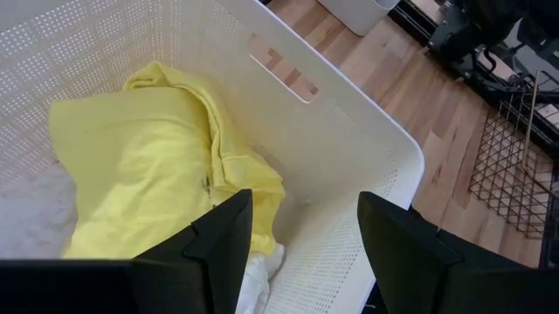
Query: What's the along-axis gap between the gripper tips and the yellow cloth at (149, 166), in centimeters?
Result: That'd be 11.5 centimeters.
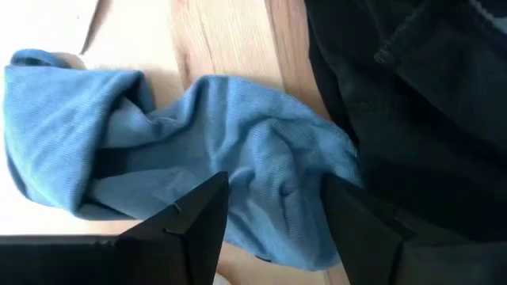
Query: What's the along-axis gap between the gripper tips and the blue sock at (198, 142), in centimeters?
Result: That'd be 1.1 centimeters.
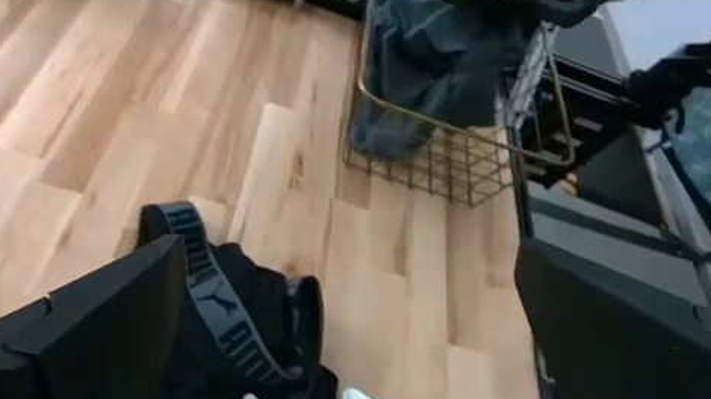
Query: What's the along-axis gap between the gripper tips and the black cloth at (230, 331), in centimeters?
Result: That'd be 20.1 centimeters.
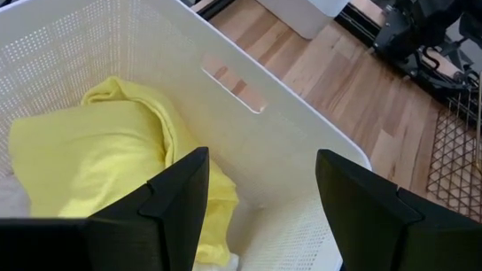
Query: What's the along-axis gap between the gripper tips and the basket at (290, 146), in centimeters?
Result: That'd be 16.7 centimeters.
